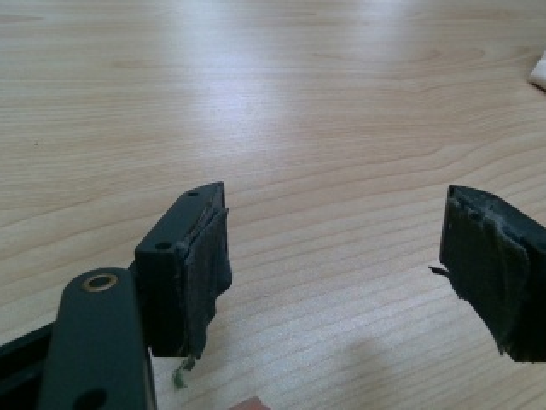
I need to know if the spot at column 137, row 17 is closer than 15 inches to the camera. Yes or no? yes
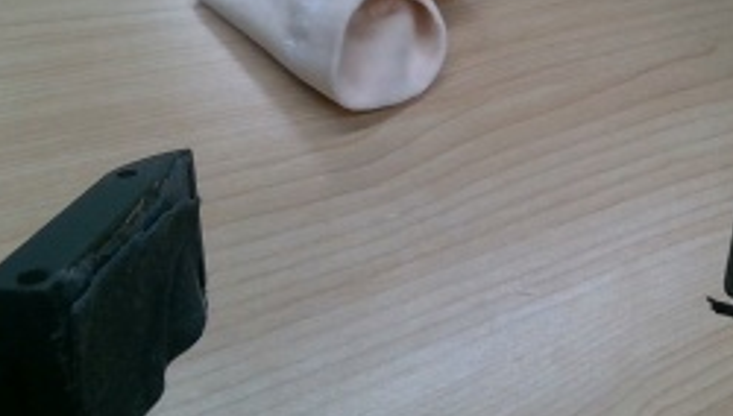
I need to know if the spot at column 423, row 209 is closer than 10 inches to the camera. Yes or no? yes
